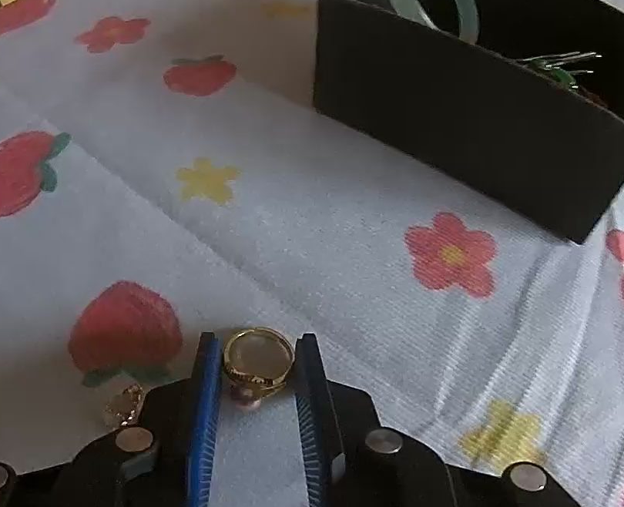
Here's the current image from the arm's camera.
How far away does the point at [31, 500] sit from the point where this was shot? Roughly 6.3 centimeters.
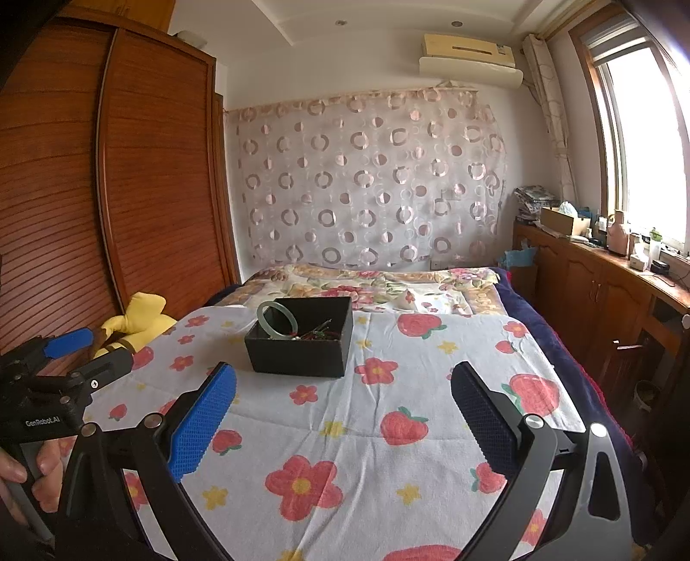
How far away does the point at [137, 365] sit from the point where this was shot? Roughly 34.5 centimeters.
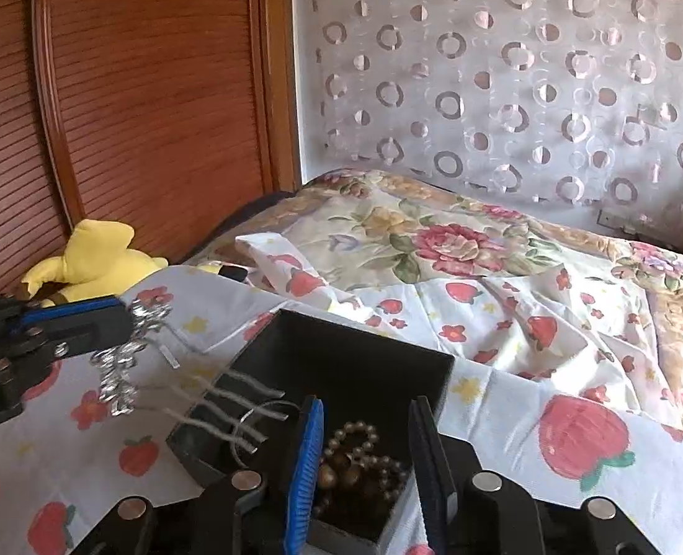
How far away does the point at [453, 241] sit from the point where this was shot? Roughly 102.6 centimeters.
